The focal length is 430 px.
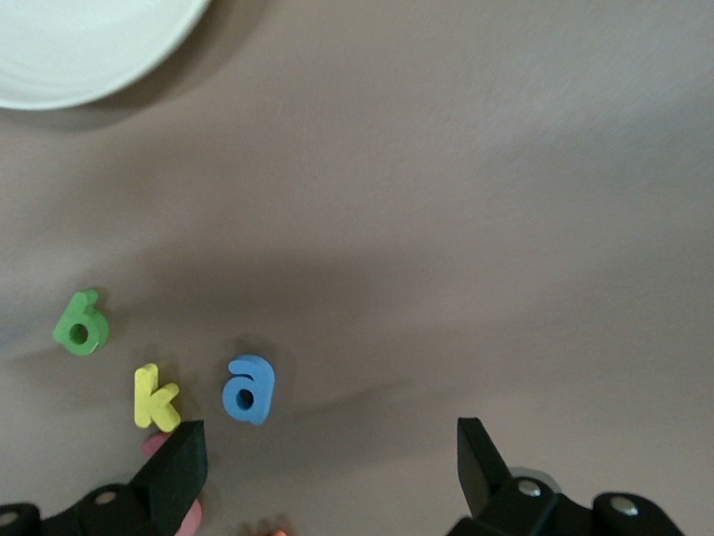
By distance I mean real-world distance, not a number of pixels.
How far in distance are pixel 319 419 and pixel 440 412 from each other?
62mm

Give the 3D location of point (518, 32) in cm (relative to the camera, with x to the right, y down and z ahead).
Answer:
(6.8, -10.2, 18.4)

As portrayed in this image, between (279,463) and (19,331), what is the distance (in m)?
0.160

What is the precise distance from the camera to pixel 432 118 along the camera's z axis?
193 millimetres

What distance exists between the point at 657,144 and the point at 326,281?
15.9cm

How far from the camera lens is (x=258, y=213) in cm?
20.8

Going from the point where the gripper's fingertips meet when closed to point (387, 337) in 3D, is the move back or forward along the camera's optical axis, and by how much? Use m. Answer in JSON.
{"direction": "forward", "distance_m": 0.048}

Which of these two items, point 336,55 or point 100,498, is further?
point 336,55

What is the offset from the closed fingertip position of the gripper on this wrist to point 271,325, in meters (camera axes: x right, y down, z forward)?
(-0.033, -0.032, 0.053)

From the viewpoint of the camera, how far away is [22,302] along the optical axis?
23.1cm

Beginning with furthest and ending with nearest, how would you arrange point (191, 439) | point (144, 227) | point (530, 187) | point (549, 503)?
point (144, 227) → point (530, 187) → point (191, 439) → point (549, 503)

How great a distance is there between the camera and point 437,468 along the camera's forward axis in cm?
22.0

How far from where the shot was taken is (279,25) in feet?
0.636

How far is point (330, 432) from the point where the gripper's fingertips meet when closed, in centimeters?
6.5

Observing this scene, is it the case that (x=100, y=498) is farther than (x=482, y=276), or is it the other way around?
(x=482, y=276)

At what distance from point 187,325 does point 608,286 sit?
206 mm

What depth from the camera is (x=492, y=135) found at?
0.192m

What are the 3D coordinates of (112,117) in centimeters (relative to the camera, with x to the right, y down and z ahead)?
(-12.1, -7.4, 20.9)

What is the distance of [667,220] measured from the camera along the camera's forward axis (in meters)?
0.189

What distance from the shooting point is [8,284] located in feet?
0.755

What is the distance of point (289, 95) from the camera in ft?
0.650

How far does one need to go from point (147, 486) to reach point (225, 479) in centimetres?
13.7

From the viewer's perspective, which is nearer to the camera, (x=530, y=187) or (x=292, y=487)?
(x=530, y=187)

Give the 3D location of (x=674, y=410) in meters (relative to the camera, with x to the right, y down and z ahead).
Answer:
(0.149, 0.066, 0.202)

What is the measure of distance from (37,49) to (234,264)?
5.28 inches

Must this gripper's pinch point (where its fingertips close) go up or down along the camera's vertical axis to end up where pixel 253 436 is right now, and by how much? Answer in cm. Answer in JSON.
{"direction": "down", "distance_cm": 2.9}

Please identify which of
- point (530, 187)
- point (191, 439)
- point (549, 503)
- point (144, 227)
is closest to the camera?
point (549, 503)
